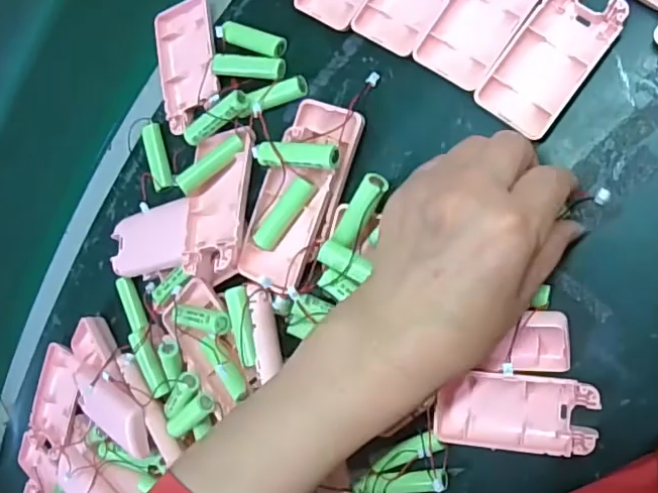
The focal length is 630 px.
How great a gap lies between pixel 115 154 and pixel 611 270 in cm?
36.8

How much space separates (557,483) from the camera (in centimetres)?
33.1

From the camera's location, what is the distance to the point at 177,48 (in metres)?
0.429

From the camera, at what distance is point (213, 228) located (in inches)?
15.73

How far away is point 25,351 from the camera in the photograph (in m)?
0.544

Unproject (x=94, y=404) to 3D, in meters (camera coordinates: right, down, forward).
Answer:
(-0.179, 0.107, 0.433)

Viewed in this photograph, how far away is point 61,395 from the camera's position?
1.669 ft

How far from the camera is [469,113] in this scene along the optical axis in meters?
0.343

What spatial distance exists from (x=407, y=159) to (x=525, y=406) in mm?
159

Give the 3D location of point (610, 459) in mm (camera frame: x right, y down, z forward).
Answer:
(158, 120, 315)

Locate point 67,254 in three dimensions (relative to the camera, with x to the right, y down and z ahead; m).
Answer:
(-0.225, -0.001, 0.501)

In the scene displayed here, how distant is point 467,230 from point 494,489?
0.184 m

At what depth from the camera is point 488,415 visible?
1.126 ft

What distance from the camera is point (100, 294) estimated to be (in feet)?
1.610

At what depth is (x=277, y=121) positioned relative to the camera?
1.299 feet

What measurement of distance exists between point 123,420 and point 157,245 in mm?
122
